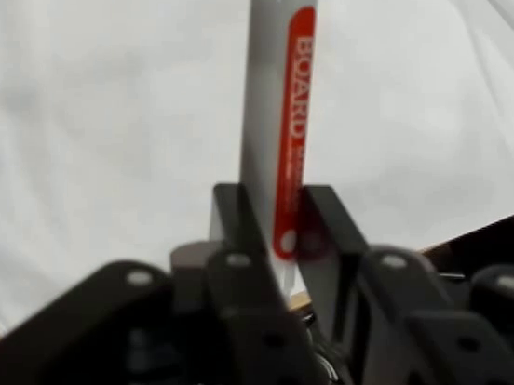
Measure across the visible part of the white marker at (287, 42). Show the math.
True span ≈ 1.4 cm
Endpoints: (248, 40), (313, 44)
Apparent span = √((313 - 248)² + (44 - 40)²) = 65 px
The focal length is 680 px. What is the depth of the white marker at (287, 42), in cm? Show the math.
Distance = focal length × true span / apparent span = 680 × 1.4 / 65 = 14.6 cm
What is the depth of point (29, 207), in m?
0.367
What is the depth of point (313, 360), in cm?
9.3
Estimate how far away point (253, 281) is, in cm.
12.0
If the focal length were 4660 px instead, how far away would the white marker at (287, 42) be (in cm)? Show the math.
Distance = focal length × true span / apparent span = 4660 × 1.4 / 65 = 100.4 cm
